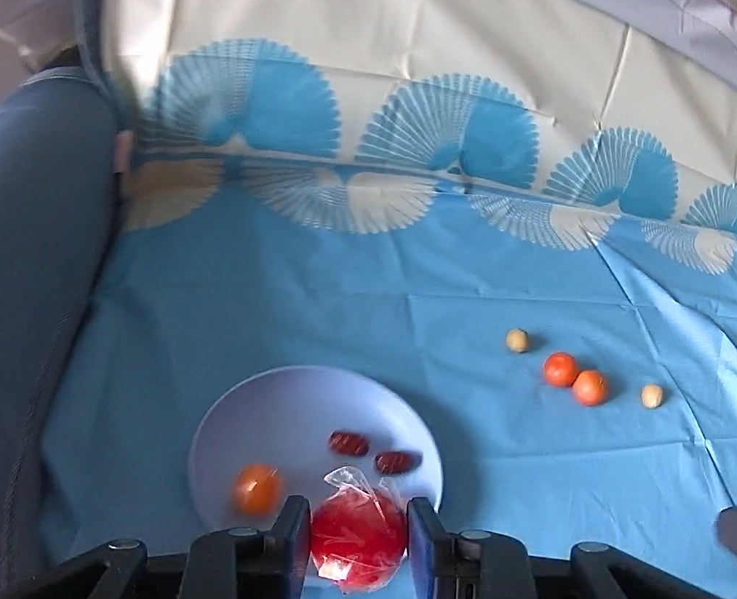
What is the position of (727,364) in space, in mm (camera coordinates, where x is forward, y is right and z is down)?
(604, 478, 69)

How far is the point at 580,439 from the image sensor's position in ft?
1.60

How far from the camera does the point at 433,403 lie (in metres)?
0.50

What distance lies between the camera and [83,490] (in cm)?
35.4

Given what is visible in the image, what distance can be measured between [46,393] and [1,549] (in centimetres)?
16.0

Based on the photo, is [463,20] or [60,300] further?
[463,20]

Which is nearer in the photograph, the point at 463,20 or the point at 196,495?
the point at 196,495

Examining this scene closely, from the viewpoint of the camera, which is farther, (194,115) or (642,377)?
(194,115)

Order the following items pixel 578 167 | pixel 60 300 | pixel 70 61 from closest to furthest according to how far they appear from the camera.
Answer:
1. pixel 60 300
2. pixel 70 61
3. pixel 578 167

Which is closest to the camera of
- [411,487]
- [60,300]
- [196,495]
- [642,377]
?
[196,495]

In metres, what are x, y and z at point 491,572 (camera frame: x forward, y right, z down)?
(0.082, 0.021, 0.046)

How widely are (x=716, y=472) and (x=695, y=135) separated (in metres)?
0.58

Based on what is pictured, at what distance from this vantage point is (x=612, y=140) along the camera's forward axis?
0.77 meters

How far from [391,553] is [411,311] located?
46.1cm

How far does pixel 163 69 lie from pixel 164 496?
1.697 ft

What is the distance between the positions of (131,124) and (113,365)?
348 millimetres

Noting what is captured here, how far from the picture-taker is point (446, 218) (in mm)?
727

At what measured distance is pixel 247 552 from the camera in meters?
0.10

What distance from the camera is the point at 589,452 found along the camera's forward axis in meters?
0.48

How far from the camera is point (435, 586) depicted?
96 mm

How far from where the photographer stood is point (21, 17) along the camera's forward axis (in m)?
0.54

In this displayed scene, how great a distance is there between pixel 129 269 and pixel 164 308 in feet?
0.27

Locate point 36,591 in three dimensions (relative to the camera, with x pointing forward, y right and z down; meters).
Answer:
(0.068, -0.056, 0.047)
